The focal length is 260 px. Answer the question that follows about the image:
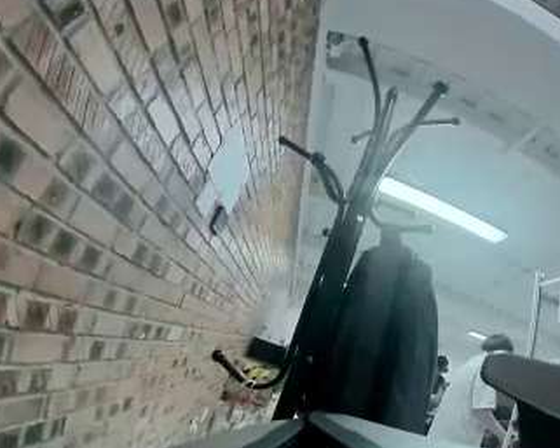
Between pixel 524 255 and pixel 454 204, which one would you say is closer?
pixel 454 204

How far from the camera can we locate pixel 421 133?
74.13 inches

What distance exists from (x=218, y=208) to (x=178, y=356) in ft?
1.94

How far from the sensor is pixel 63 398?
0.38m

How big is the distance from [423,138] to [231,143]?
1688 millimetres

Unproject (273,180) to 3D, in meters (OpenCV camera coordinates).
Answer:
(-0.038, -0.236, 1.451)

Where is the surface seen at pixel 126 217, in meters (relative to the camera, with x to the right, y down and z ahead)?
(-0.307, -0.025, 0.505)

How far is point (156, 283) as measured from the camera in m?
0.66

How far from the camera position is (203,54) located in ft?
1.85

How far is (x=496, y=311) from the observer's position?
329.6 centimetres

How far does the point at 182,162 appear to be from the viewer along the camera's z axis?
2.096 feet

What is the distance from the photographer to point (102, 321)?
0.49 metres

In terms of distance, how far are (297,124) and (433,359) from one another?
1456 millimetres

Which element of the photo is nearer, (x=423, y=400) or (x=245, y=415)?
(x=423, y=400)

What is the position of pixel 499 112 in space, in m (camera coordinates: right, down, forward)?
(1.398, -0.823, 1.423)

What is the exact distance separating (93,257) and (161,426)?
919mm

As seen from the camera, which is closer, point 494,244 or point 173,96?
point 173,96

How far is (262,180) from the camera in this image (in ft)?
4.20

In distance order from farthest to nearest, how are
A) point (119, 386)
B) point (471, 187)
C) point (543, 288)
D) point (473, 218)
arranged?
point (471, 187), point (473, 218), point (543, 288), point (119, 386)

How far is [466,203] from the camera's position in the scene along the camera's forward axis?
7.243 feet

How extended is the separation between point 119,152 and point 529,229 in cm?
311.3

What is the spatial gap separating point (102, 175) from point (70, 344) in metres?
0.32

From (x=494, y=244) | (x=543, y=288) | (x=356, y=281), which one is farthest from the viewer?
(x=494, y=244)
